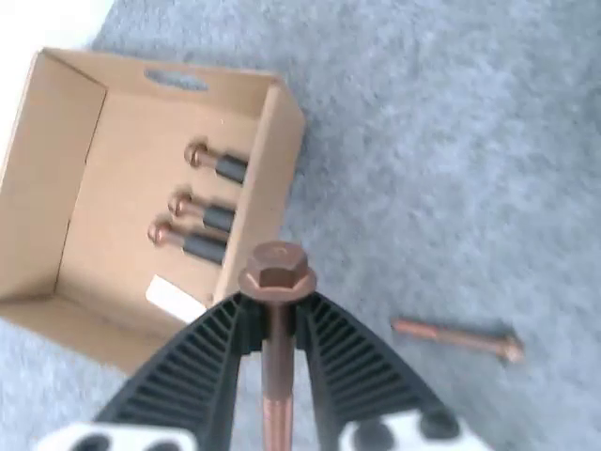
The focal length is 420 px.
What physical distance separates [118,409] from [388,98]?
0.261 meters

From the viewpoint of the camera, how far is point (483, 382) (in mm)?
259

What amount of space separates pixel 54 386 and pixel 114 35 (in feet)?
0.979

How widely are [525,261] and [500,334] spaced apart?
47 mm

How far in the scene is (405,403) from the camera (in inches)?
3.23

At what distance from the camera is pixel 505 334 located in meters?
0.258

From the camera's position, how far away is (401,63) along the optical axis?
0.290 meters

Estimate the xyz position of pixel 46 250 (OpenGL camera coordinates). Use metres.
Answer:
(-0.203, -0.020, -0.343)

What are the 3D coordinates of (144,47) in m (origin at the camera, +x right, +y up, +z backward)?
(-0.129, 0.149, -0.355)

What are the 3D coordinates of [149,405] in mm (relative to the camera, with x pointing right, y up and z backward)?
(-29, -35, -83)

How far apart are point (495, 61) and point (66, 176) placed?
12.91 inches

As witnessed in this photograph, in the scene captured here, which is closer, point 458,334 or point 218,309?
point 218,309

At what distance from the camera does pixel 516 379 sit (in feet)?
0.833

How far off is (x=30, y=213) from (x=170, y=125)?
0.125m

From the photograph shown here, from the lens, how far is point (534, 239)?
10.17 inches

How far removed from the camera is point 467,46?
0.279 m

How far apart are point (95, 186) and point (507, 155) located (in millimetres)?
311

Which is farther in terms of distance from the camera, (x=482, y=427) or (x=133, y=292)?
(x=133, y=292)

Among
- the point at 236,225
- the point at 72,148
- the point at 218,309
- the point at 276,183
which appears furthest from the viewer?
the point at 72,148

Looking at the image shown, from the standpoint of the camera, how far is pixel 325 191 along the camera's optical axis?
0.298m

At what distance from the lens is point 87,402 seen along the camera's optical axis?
1.100 feet

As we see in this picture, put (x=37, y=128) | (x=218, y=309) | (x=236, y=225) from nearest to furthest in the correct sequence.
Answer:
1. (x=218, y=309)
2. (x=236, y=225)
3. (x=37, y=128)

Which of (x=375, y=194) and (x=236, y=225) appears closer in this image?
(x=236, y=225)
